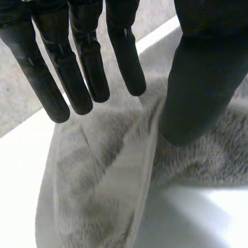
Question: The point at (104,30) or the point at (18,133), which one's closer?
Answer: It's the point at (18,133).

Question: How far is the point at (16,102) from where the picture was taken?
Answer: It's 57 centimeters away.

Question: Roughly how far is the point at (104,30) from the point at (167,27) in the actual scene?
Answer: 23 centimeters

Question: Give me the range from the camera to the point at (167,27).
Answer: 72 centimeters or so.

Question: Estimate how far from the lens the point at (163,30) is.
Answer: Around 71 centimeters.

Question: How much distance separates the camera from the point at (6,89)?
Answer: Estimated at 56 centimeters.

